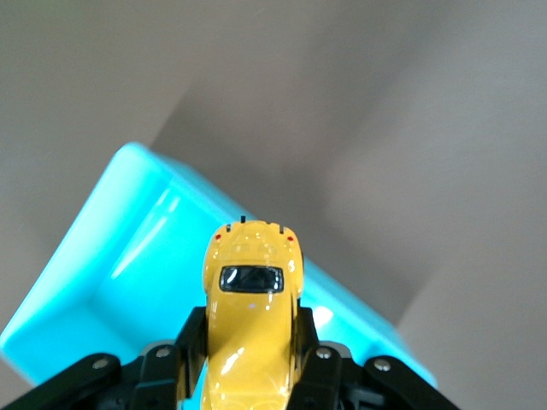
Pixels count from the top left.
Where along the depth axis is the car at (253, 320), counting from the camera?
=> about 0.136 meters
depth from camera for the surface at (286, 111)
=> about 0.356 meters
Measured from the camera, is the surface at (66, 395) farther than the surface at (21, 202)? Reply YES or NO.
=> NO
Is the surface at (375, 371) more remote from the camera than the surface at (162, 86)? Reply YES or NO.
=> NO
In this picture, how far from the camera is the surface at (254, 141)?
=> about 0.364 meters
Let me know the depth of the surface at (306, 67).
=> about 0.350 meters
Please compute the straight-line distance between the surface at (21, 202) and the car at (253, 320).
=> about 0.427 meters
Distance, the surface at (286, 111) to the surface at (162, 86)?
=> about 0.147 meters
